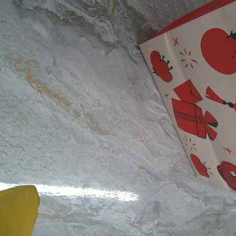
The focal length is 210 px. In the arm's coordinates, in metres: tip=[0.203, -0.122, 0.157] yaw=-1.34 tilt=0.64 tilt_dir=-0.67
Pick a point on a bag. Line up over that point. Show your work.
Bag: pixel (230, 96)
Spot straight below the gripper: (72, 142)
Offset right in the image ≈ 0.111 m
Offset up in the image ≈ 0.047 m
Image right, in the arm's axes = (cos(yaw), sin(yaw)) = (cos(-1.34), sin(-1.34)) = (0.229, -0.973)
Image up, in the arm's axes = (-sin(yaw), cos(yaw)) = (0.973, 0.229)
Move = offset right × image right + offset up × image up = 0.111 × (0.229, -0.973) + 0.047 × (0.973, 0.229) = (0.071, -0.097) m
Goal = tip + move = (0.203, -0.122) + (0.071, -0.097) = (0.274, -0.219) m
Length of the move = √(0.071² + (-0.097)²) = 0.120 m
Lined up before moving (within 0.02 m)? 0.120 ≥ 0.02, so no
